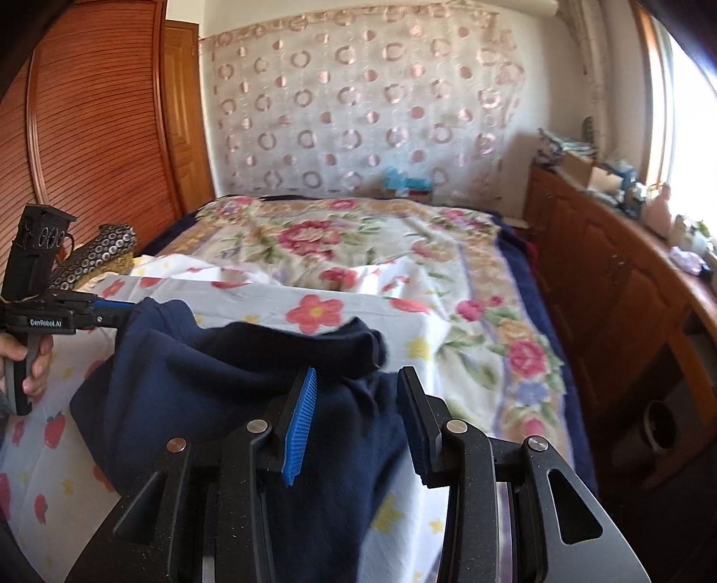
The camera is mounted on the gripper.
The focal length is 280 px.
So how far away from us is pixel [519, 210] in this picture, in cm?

It's 164.0 cm away.

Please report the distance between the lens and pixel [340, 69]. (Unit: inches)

50.8 in or so.

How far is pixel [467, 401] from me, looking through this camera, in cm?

Somewhere near 46.4 cm.

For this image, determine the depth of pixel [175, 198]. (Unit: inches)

Pixel [175, 198] sits about 42.3 in away.

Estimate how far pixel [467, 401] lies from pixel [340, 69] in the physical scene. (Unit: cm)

About 189.9 cm apart.

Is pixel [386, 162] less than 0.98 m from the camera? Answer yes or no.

No.

